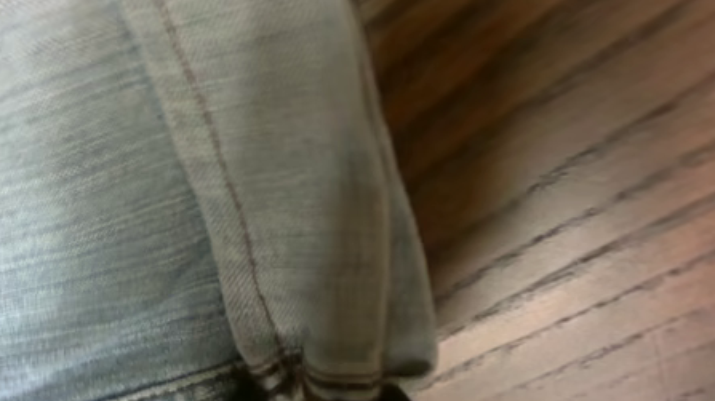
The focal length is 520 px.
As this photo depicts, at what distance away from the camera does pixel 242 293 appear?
0.290 ft

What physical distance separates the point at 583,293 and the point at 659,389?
0.03m

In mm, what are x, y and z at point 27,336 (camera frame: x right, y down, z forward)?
(-64, 26, 94)

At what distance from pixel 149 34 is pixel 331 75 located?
2.7 centimetres

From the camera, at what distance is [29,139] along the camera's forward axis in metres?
0.08

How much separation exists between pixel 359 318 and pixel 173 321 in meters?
0.03

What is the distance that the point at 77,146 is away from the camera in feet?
0.27

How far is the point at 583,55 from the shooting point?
0.262 ft

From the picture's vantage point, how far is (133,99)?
0.08 metres

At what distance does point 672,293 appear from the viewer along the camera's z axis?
9.4cm

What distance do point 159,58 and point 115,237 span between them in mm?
32

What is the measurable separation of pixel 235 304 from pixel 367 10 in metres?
0.05

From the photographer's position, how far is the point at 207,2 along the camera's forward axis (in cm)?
7.2

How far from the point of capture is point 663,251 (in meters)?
0.09

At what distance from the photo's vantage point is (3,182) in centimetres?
8.4

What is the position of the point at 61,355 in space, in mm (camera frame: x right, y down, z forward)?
(-57, 30, 95)

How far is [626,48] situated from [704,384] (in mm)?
66

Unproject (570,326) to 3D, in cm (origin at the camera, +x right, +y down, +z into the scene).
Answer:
(3.9, 2.3, 9.8)
